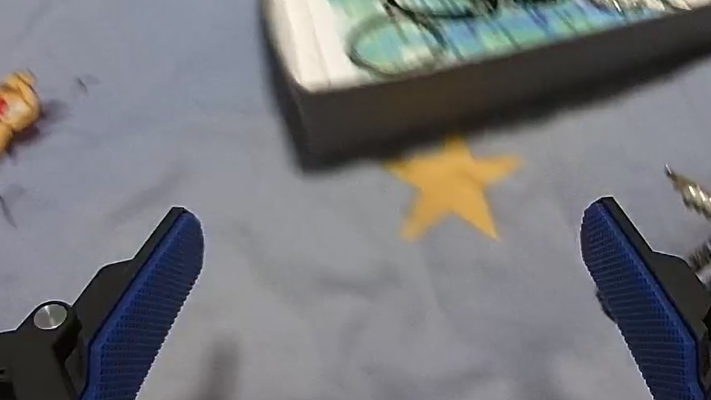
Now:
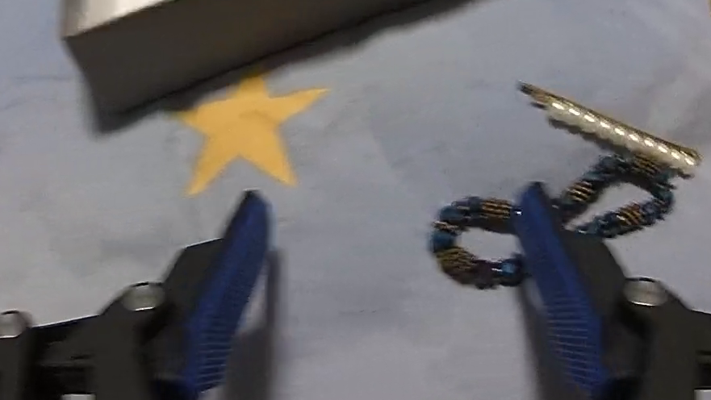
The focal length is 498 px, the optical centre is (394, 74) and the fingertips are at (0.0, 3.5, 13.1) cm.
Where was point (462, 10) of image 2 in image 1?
[620, 100]
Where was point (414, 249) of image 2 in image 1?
[587, 295]
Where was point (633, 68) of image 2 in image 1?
out of view
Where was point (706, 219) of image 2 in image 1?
out of view
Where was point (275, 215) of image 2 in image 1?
[483, 263]
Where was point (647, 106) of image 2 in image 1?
out of view
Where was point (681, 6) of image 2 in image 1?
out of view
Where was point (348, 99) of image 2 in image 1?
[538, 170]
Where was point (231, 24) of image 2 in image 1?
[446, 98]
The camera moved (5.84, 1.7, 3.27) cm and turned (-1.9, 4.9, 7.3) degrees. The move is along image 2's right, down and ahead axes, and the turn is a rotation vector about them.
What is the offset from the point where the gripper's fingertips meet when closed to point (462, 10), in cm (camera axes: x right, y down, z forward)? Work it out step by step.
In image 1: (620, 100)
Lens distortion: too large to triangulate
Estimated depth ≈ 18.1 cm
Right of the camera = (x - centre x) · depth / focal length = (462 - 394) · 18.1 / 498 = 2.5 cm
Down from the camera = (y - centre y) · depth / focal length = (10 - 74) · 18.1 / 498 = -2.3 cm
Offset = (right, down, depth) - fingertips = (2.5, -2.3, 18.1) - (0.0, 3.5, 13.1) = (2.5, -5.8, 5.0) cm
Between the fingers? no
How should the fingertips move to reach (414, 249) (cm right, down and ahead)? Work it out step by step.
In image 1: (587, 295)
Lens distortion: too large to triangulate
Estimated depth ≈ 12.9 cm
Right of the camera ≈ 0.6 cm
Down from the camera ≈ 4.8 cm
Offset = (right, down, depth) - fingertips = (0.6, 4.8, 12.9) - (0.0, 3.5, 13.1) = (0.6, 1.3, -0.2) cm
Between the fingers? maybe
